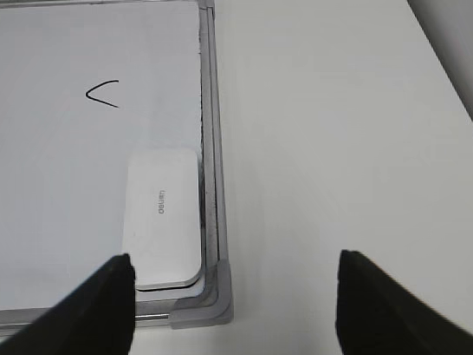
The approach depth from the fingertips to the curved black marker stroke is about 39.2 centimetres.
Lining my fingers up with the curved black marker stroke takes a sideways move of 14.1 centimetres left.
